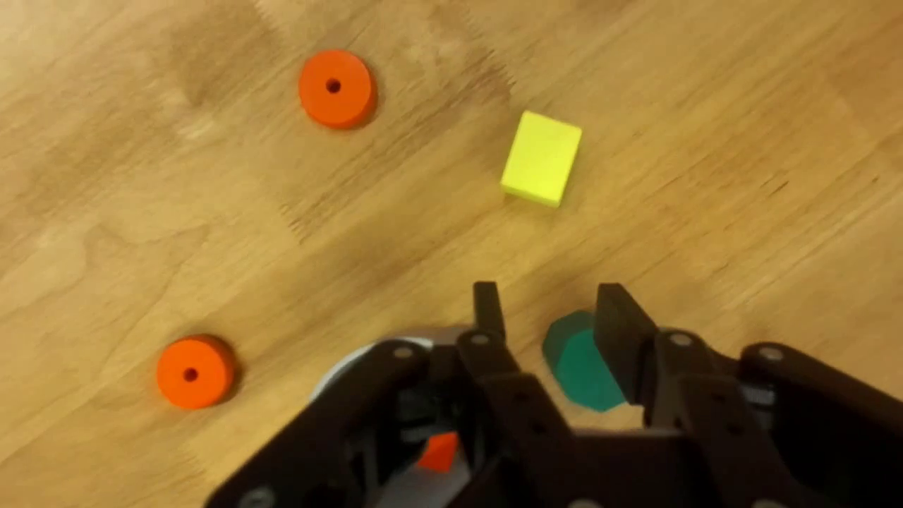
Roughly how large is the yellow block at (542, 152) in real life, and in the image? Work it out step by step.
Physical span: about 3.7 cm
Endpoints: (528, 198), (553, 119)
Span in pixels = sqrt((553 - 528)^2 + (198 - 119)^2) = 83 px
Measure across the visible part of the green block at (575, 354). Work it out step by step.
Physical span: about 4.6 cm
Endpoints: (561, 318), (596, 410)
Span in pixels = sqrt((596 - 561)^2 + (410 - 318)^2) = 98 px
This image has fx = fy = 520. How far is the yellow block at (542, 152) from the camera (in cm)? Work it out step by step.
Depth = focal length * physical span / span in pixels = 520 * 3.7 / 83 = 23.2 cm
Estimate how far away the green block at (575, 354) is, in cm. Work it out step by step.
Depth = focal length * physical span / span in pixels = 520 * 4.6 / 98 = 24.4 cm
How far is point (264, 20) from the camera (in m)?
0.259
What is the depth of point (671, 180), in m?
0.261
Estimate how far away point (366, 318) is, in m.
0.267
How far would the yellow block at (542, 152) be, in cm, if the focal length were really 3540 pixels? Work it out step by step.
Depth = focal length * physical span / span in pixels = 3540 * 3.7 / 83 = 157.8 cm
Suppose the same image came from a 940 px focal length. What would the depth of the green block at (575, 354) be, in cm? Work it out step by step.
Depth = focal length * physical span / span in pixels = 940 * 4.6 / 98 = 44.1 cm
